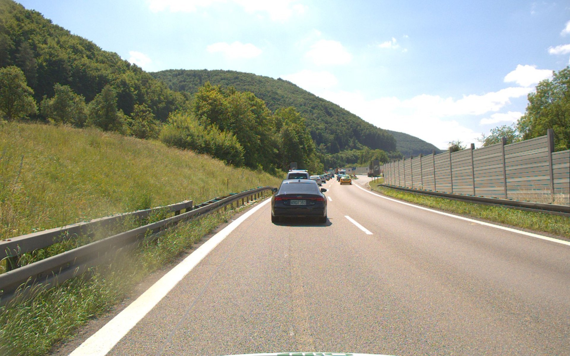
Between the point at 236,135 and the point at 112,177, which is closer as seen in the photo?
the point at 112,177

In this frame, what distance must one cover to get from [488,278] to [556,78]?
77980 mm

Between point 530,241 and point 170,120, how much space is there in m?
57.3

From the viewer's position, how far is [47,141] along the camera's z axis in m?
20.8

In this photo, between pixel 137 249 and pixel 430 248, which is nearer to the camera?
pixel 137 249

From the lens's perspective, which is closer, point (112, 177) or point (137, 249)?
point (137, 249)

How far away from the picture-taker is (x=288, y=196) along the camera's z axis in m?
15.2

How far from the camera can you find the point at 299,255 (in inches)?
370

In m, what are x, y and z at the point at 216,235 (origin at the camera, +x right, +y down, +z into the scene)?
(-1.92, 1.50, 12.54)

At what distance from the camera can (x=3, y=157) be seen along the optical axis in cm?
1471

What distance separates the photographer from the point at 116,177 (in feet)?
70.5

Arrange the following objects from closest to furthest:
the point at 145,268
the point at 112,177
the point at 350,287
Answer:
1. the point at 350,287
2. the point at 145,268
3. the point at 112,177

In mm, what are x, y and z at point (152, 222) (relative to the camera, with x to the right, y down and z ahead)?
(-2632, 859, 9206)

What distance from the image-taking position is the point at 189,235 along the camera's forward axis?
10061 millimetres

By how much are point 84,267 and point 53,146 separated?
15.7 metres

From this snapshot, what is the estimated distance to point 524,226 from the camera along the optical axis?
14.5 meters

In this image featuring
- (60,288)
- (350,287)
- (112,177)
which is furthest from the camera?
(112,177)

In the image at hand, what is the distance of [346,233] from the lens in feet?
43.2

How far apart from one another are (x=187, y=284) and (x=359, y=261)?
3.36m

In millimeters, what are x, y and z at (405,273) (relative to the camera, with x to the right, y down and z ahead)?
(1889, 1517, 7780)

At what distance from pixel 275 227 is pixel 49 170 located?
820 cm

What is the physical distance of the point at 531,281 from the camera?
7210 mm

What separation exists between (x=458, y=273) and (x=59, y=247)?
5.93m
